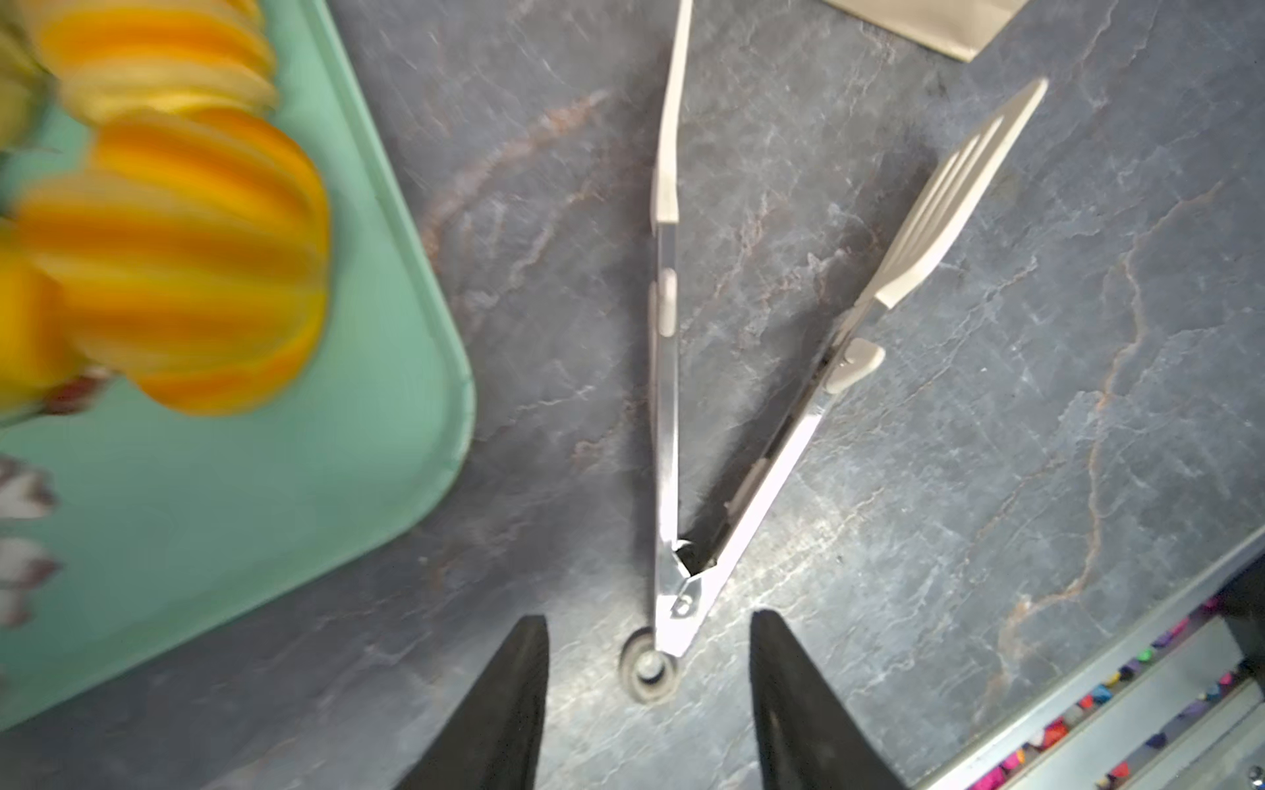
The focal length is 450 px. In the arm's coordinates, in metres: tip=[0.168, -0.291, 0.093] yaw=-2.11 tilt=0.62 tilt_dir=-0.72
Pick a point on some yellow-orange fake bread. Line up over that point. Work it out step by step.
Yellow-orange fake bread: at (178, 239)
Spot straight below the gripper: (610, 561)
Error right in the picture ≈ -0.119 m
Error up in the picture ≈ 0.092 m
Picture right, in the arm's axes = (cos(yaw), sin(yaw)) = (cos(-2.11), sin(-2.11)) = (-0.513, -0.858)
Picture up, in the arm's axes = (-sin(yaw), cos(yaw)) = (0.858, -0.513)
Move = error right * picture right + error up * picture up = -0.119 * (-0.513, -0.858) + 0.092 * (0.858, -0.513) = (0.140, 0.055) m
Target = tip + move = (0.168, -0.291) + (0.140, 0.055) = (0.308, -0.236) m
Distance to move = sqrt(0.140^2 + 0.055^2) = 0.150 m
Lined up before moving (within 0.02 m)? 0.150 >= 0.02, so no
